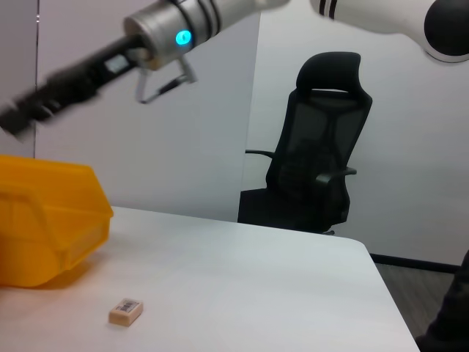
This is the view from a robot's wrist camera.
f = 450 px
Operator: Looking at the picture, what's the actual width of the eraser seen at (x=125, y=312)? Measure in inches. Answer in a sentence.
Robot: The eraser seen at (x=125, y=312) is roughly 0.9 inches across.
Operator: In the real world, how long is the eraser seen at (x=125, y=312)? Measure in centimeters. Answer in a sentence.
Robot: In real life, the eraser seen at (x=125, y=312) is about 3.2 centimeters long.
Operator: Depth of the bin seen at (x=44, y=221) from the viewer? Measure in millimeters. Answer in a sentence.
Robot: The distance from the camera to the bin seen at (x=44, y=221) is 457 millimeters.
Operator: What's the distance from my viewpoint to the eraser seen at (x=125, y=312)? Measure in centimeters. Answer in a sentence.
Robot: Looking through the camera, the eraser seen at (x=125, y=312) is about 43.8 centimeters away.
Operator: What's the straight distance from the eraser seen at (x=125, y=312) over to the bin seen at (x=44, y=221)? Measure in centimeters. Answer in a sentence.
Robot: The eraser seen at (x=125, y=312) and the bin seen at (x=44, y=221) sit about 12.4 centimeters from each other.
